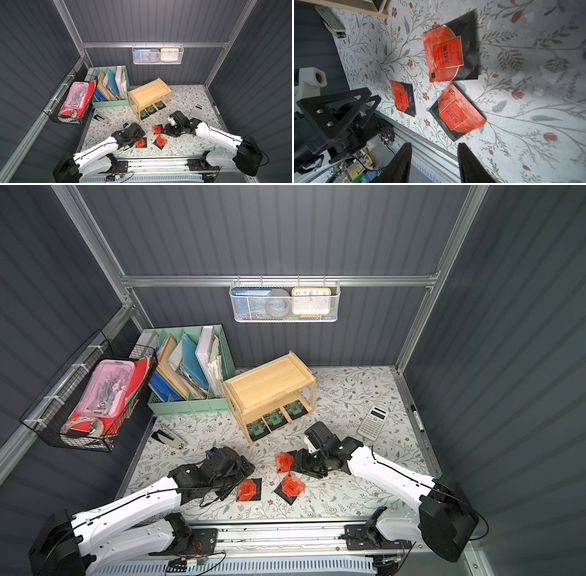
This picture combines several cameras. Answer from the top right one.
Prompt: How far to the left or right of where the gripper is pointing is the rearmost red tea bag at pixel (448, 53)?
Response: Right by 1.9 cm.

Prompt: Would moving the gripper 20 cm in its pointing direction leave it still before the rearmost red tea bag at pixel (448, 53)?
[A] Yes
[B] No
Response: B

